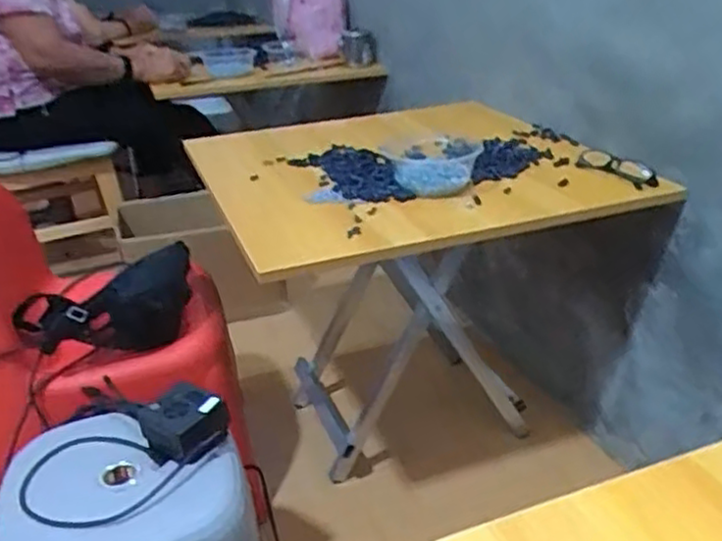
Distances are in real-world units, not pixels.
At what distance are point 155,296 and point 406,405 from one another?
0.501 metres

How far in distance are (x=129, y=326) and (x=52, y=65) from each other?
3.285ft

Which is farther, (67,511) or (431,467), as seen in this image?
(431,467)

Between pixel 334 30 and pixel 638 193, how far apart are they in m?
1.381

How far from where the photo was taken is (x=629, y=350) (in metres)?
1.150

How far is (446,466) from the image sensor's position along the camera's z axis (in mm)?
1238

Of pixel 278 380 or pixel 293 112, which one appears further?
pixel 293 112

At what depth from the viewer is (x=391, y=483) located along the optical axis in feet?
3.920

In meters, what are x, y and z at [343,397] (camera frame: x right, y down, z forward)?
(-0.035, 0.260, 1.448)

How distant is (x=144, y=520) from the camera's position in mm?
728

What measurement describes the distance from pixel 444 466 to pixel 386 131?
653mm

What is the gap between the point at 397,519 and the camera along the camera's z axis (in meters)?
1.125

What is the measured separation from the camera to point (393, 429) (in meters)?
1.257

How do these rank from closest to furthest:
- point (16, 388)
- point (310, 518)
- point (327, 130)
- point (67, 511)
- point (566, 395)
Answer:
point (67, 511) → point (16, 388) → point (310, 518) → point (566, 395) → point (327, 130)

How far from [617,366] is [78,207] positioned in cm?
171.9

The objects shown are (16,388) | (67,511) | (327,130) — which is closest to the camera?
(67,511)

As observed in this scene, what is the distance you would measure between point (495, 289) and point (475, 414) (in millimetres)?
237

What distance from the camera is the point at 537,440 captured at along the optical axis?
1257 millimetres

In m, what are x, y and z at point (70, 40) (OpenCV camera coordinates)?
(-0.720, -0.570, 1.751)

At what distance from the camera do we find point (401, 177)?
991 millimetres

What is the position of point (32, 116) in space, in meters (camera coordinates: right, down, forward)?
(-0.802, -0.378, 1.727)

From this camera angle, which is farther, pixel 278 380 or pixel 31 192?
pixel 31 192

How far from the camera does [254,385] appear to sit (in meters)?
1.425
